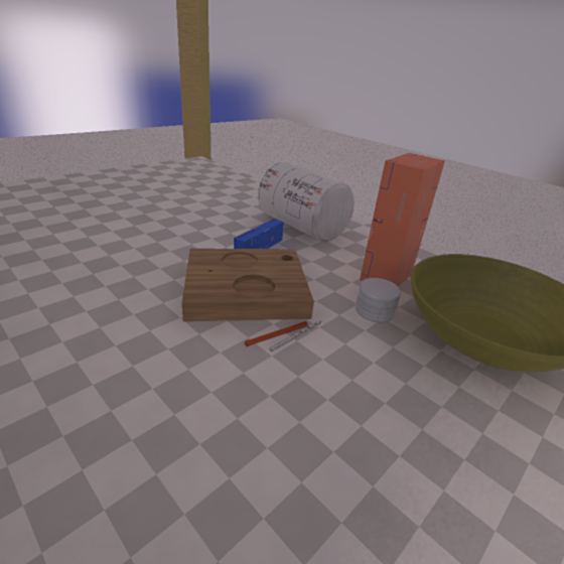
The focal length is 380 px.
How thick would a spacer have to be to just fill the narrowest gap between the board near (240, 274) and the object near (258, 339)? 7 mm
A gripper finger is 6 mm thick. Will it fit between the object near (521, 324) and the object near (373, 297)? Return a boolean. True
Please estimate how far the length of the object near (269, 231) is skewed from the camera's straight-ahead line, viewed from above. 32 degrees
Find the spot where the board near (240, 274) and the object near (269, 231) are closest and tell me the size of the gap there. 4 mm
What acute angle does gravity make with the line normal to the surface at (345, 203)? 90 degrees
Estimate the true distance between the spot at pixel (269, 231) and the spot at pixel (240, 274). 99 mm
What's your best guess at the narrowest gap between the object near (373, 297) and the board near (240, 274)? 44 mm
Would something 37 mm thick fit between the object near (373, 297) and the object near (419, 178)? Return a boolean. False
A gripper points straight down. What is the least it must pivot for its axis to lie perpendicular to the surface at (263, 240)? 90 degrees
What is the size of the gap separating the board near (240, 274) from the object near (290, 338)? 8 mm
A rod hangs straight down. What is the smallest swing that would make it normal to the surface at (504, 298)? 45 degrees
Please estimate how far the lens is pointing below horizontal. 31 degrees
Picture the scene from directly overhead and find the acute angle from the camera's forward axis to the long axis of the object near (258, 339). 56 degrees
